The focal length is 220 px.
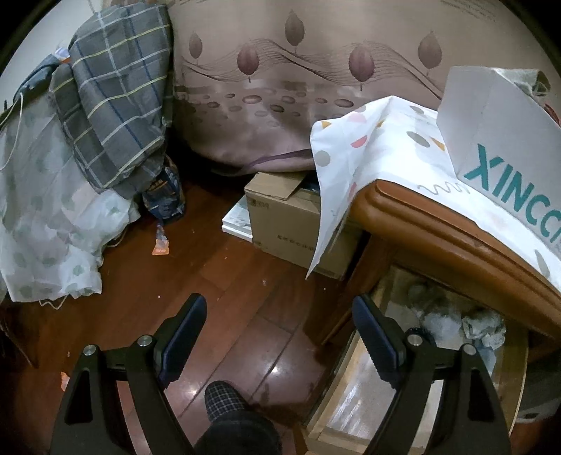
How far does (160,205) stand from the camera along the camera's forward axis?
71.9cm

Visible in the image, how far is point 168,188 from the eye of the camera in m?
0.682

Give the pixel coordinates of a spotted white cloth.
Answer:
(368,147)

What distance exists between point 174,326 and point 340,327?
34.5 cm

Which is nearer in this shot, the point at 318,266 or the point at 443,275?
the point at 443,275

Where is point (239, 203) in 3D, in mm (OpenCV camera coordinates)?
(-146, -125, 768)

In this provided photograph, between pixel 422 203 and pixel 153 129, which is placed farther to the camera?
pixel 153 129

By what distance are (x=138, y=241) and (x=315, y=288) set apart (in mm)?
682

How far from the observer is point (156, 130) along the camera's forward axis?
58.3cm

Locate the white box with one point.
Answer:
[491, 116]

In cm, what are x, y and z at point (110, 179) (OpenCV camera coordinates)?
(-60.4, -20.7, 57.5)

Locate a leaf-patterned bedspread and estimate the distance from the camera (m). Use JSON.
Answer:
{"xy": [281, 88], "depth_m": 0.435}

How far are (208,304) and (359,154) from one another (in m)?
0.532

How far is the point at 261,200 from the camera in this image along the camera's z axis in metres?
0.513

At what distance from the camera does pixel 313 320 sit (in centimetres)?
54.0

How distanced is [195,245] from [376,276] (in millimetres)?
625

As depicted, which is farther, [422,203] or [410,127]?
[410,127]

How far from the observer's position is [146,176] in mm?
571

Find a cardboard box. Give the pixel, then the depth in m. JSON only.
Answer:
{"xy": [284, 221], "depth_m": 0.526}

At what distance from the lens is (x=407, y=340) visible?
2.61 inches

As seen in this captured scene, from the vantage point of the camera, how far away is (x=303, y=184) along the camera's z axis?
1.774 feet
